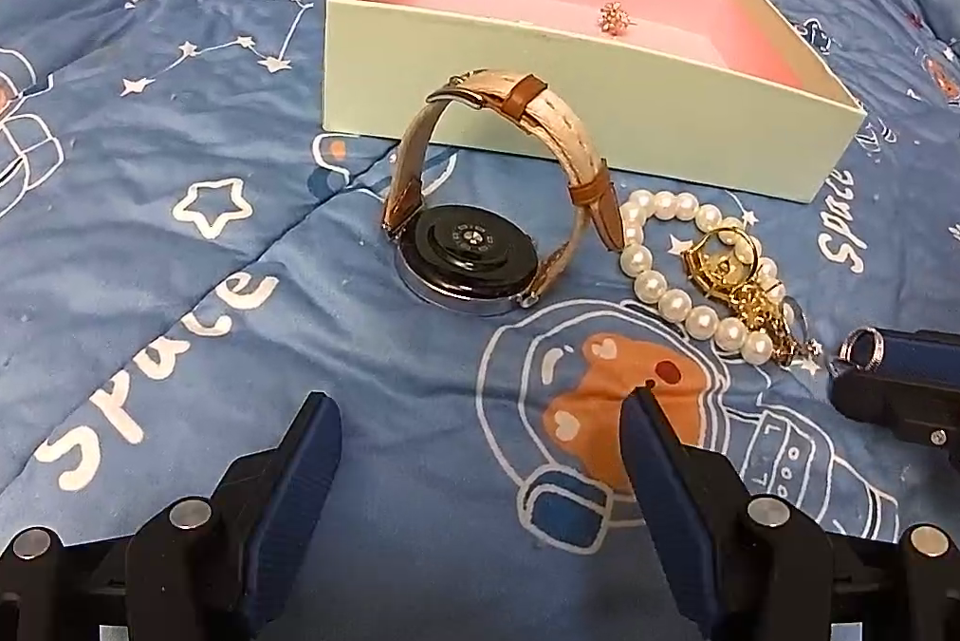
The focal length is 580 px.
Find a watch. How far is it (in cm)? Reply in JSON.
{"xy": [465, 257], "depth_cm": 15.8}
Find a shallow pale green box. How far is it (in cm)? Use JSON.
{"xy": [671, 116], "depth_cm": 18.8}
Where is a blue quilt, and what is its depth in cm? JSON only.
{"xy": [54, 240], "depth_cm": 12.6}
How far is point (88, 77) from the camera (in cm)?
17.3
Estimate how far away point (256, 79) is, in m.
0.198
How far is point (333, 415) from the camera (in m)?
0.113
